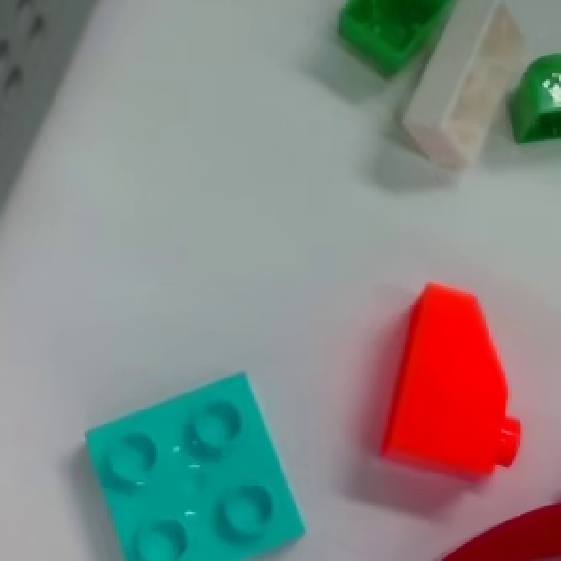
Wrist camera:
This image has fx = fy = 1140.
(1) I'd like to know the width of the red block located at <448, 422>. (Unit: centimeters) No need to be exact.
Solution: 2 centimeters
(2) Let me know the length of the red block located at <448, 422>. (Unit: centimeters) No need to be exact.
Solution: 3 centimeters
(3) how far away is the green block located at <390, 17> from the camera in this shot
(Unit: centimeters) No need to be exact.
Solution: 23 centimeters
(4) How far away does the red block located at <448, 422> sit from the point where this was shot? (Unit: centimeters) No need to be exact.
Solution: 21 centimeters
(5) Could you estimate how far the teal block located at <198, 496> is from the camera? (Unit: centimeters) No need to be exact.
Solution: 20 centimeters
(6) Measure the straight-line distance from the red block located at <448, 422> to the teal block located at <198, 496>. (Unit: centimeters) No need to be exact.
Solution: 5 centimeters
